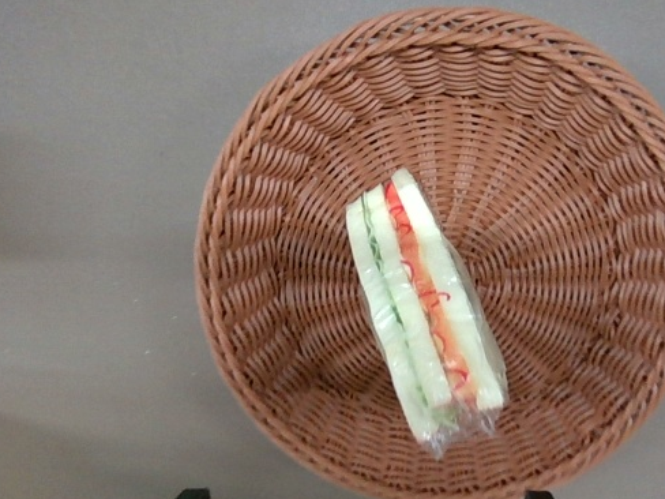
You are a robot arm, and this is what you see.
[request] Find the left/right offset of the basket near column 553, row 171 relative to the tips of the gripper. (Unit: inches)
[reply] Right: 3.9 in.
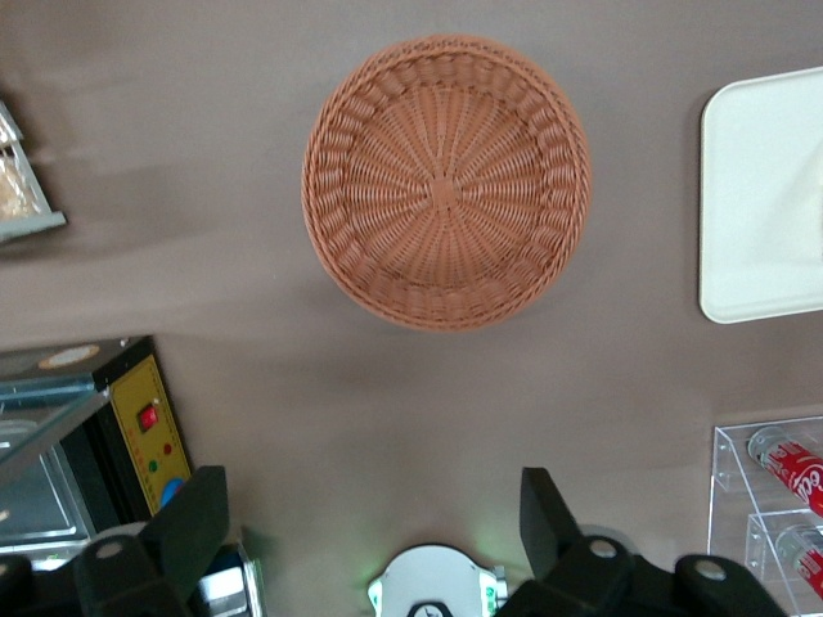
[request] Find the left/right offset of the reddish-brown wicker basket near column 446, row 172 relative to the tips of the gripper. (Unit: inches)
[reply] Right: 1.9 in.
